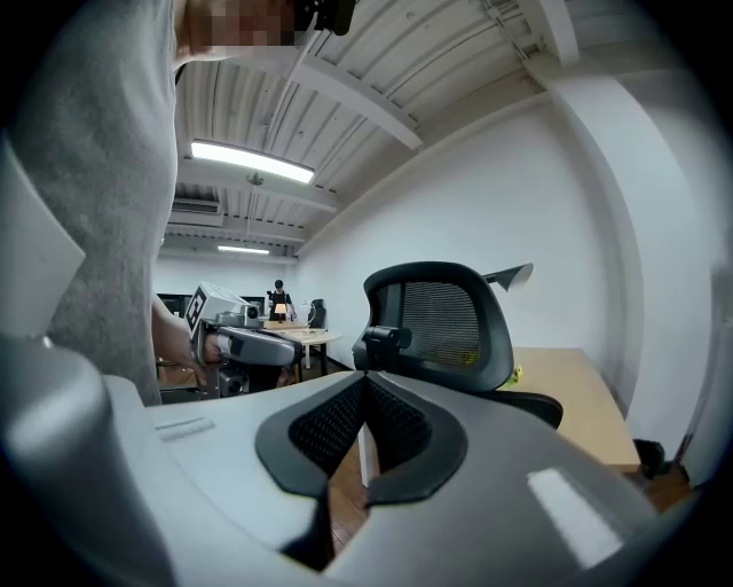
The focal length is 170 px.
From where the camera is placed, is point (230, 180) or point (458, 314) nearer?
point (458, 314)

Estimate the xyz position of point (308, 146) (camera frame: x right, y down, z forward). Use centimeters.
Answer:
(-65.7, -161.9, 160.4)

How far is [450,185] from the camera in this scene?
50.80 inches

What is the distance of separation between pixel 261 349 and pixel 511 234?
56.60 inches

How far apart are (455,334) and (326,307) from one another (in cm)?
287.0

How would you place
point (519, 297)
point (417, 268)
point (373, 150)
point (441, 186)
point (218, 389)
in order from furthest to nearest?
point (373, 150) > point (441, 186) > point (519, 297) > point (417, 268) > point (218, 389)

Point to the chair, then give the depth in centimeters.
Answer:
(441,326), 25.0 centimeters

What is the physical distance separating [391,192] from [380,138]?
63.4 cm

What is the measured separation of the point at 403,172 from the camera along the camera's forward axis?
1.69 m

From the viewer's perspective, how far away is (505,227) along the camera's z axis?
3.243 ft

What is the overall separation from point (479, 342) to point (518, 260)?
1161mm

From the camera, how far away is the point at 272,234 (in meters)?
3.36

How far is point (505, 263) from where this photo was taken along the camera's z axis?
100.2 centimetres

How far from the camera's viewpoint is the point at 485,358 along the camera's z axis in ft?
0.62

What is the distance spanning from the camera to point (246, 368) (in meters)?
0.19

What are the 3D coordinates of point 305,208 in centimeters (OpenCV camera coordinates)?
(-112.9, -147.6, 295.7)

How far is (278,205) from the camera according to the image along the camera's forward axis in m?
2.79

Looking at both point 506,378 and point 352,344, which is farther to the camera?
point 352,344
